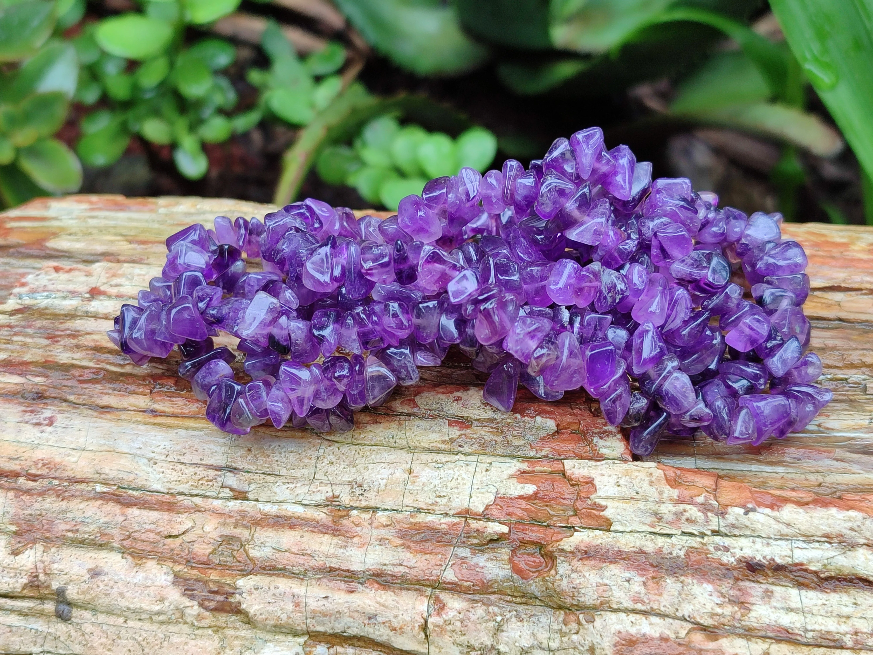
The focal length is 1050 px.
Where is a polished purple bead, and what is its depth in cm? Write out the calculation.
Location: (562, 364)
Edges: (554, 390), (572, 335)
Apparent size = √((572 − 554)² + (390 − 335)²) = 58 px
Physical size ≈ 1.1 cm
Distance = focal length × physical size ÷ apparent size = 1050 × 1.1 ÷ 58 = 19.9 cm
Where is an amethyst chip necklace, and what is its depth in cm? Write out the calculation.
Location: (496, 300)
Edges: (124, 306), (800, 300)
Apparent size = √((800 − 124)² + (306 − 300)²) = 676 px
Physical size ≈ 13.3 cm
Distance = focal length × physical size ÷ apparent size = 1050 × 13.3 ÷ 676 = 20.7 cm
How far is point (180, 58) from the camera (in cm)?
29.2
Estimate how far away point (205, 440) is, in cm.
20.7
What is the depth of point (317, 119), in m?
0.295
